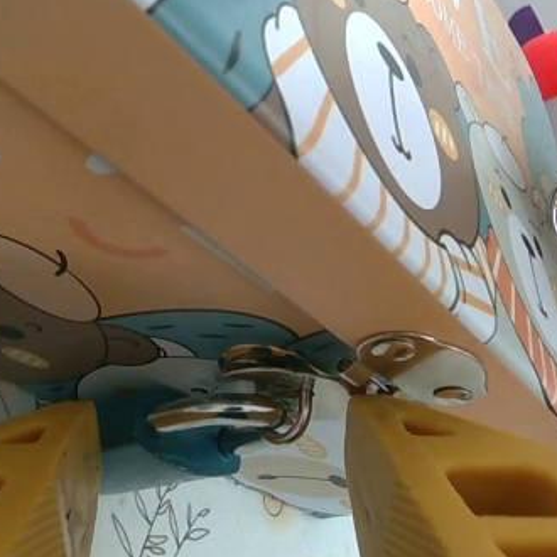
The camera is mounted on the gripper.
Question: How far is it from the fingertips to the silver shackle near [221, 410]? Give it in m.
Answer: 0.005 m

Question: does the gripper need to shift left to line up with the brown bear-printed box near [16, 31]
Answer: Yes

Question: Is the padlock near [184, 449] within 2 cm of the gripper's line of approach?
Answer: Yes

